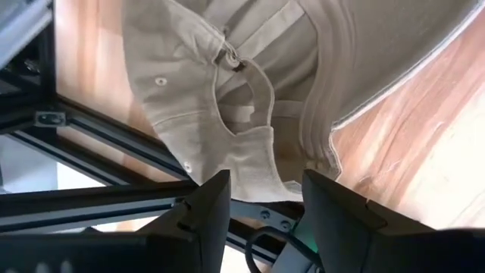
- how far ahead along the gripper direction is the beige hat at <271, 50>
- 11cm
- To get my fingers lined up with the beige hat at <271, 50>, which way and how far do I move sideways?
- 1cm right
